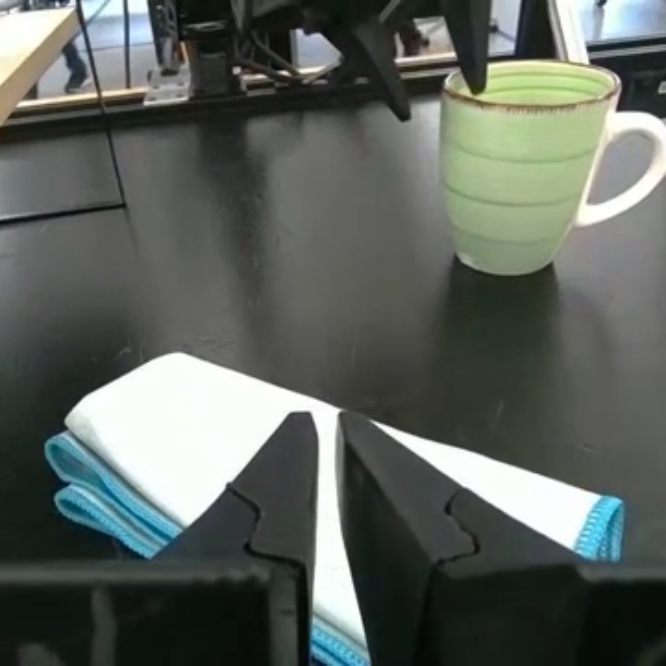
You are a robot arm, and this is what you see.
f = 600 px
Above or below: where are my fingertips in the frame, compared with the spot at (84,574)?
above
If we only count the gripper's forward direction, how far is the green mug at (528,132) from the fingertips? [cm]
21.5 cm
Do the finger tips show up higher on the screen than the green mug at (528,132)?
nope
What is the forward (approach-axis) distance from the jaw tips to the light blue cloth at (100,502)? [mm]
99 mm
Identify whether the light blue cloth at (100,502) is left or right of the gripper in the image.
left
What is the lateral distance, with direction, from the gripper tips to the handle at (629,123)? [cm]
right: 17.6 cm
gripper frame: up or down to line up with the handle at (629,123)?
up
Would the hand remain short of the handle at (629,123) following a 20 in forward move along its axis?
nope
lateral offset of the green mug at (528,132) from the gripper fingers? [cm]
right: 11.6 cm
